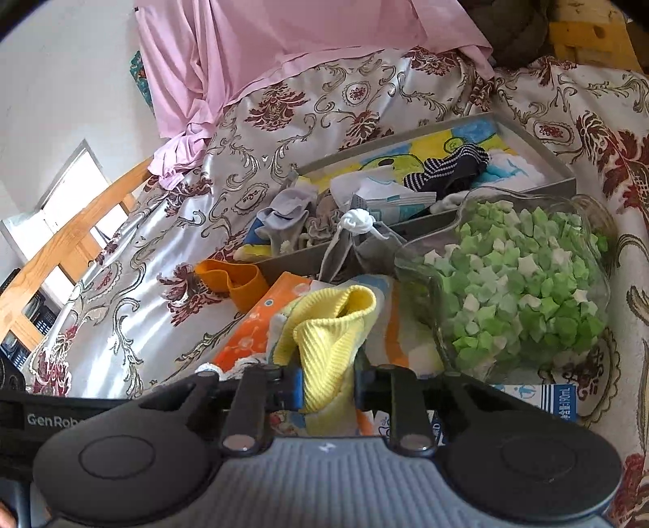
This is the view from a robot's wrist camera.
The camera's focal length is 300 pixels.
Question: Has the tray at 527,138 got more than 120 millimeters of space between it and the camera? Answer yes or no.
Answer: yes

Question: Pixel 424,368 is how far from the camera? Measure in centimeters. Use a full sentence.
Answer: Pixel 424,368 sits 16.0 centimeters from the camera.

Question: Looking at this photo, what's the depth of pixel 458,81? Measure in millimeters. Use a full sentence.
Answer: Relative to the camera, pixel 458,81 sits at a depth of 450 millimeters.

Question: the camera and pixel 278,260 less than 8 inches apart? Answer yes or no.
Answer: no

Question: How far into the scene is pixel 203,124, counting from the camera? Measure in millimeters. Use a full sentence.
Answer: The camera is separated from pixel 203,124 by 802 millimeters.

